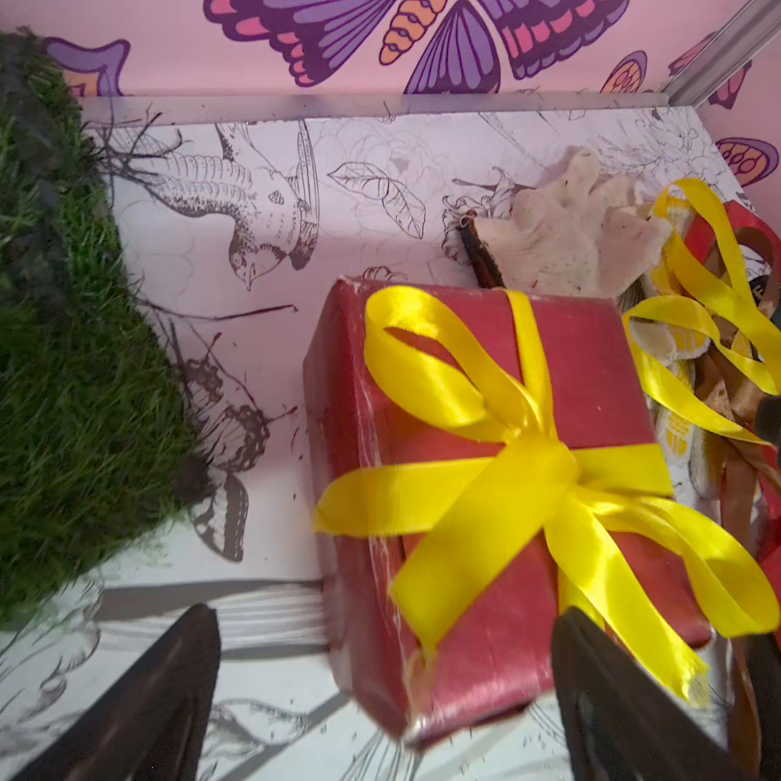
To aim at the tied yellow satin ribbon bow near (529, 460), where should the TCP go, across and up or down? Move 39 millimeters to the right and 15 millimeters up to align with the tied yellow satin ribbon bow near (529, 460).
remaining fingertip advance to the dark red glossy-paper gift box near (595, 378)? Around 99 millimeters forward.
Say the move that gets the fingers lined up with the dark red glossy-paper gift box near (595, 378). Roughly 85 millimeters to the right and 8 millimeters up.
